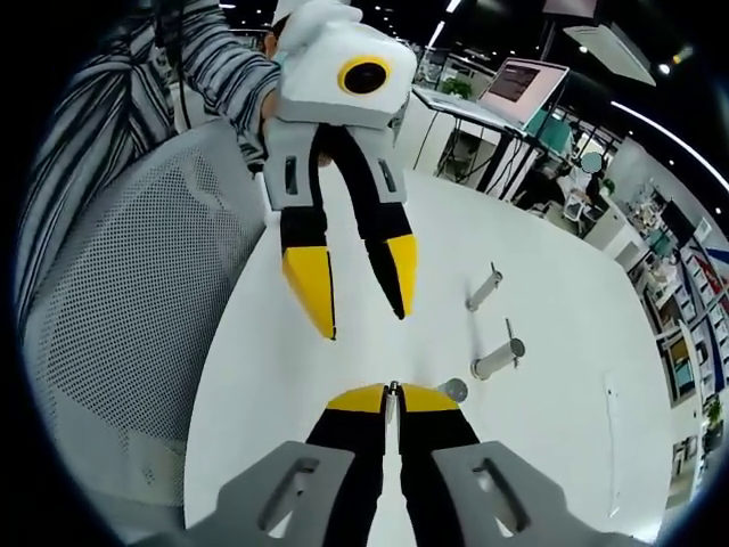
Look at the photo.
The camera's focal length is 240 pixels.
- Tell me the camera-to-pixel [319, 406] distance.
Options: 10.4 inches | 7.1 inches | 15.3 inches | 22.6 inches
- 7.1 inches
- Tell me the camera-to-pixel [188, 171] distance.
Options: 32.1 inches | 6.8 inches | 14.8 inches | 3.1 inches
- 6.8 inches
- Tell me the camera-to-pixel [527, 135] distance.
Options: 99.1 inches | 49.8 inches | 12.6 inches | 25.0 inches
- 49.8 inches
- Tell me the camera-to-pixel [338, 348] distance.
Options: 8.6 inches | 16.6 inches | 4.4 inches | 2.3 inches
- 8.6 inches
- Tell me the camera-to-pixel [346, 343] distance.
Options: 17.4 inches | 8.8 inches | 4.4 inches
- 8.8 inches
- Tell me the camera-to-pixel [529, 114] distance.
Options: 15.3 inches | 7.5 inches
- 15.3 inches
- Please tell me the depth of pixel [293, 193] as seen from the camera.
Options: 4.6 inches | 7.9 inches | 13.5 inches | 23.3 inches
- 4.6 inches
